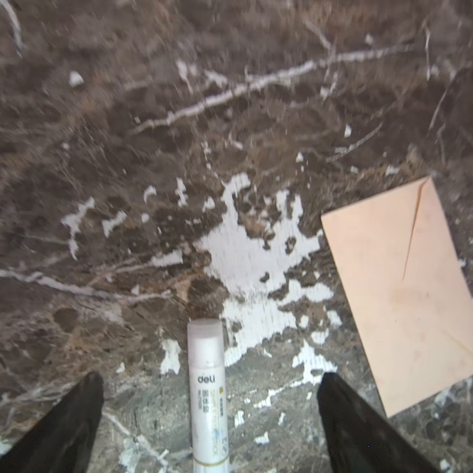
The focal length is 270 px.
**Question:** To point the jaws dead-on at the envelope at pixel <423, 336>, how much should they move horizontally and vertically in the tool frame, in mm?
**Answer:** To line the gripper up with the envelope at pixel <423, 336> in its own frame, it should move 181 millimeters to the right and 82 millimeters down.

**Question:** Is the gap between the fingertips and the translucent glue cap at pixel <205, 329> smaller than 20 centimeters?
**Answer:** Yes.

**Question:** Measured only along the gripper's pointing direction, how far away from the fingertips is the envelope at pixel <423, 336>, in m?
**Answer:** 0.10 meters from the fingertips.

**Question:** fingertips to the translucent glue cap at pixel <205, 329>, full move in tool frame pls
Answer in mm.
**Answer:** It's 1 millimeter to the left, 49 millimeters down and 76 millimeters forward in the gripper's frame.

